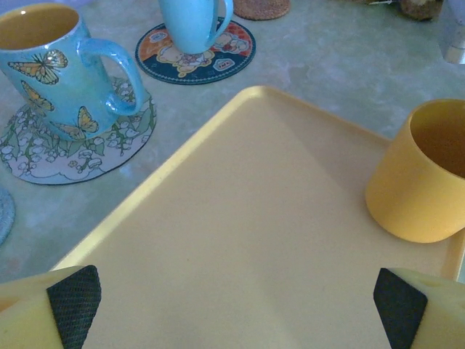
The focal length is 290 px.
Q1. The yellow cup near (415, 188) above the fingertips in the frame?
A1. yes

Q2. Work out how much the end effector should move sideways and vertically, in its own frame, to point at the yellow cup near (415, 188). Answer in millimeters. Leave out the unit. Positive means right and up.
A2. (127, -35)

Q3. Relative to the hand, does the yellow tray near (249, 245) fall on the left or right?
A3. right

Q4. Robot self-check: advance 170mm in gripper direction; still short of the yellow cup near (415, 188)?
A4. no

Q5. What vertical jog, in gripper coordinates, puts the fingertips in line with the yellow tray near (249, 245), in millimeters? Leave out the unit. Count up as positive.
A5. -106

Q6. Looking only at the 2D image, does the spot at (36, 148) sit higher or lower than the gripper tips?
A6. higher

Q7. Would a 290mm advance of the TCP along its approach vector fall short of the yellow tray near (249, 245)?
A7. no

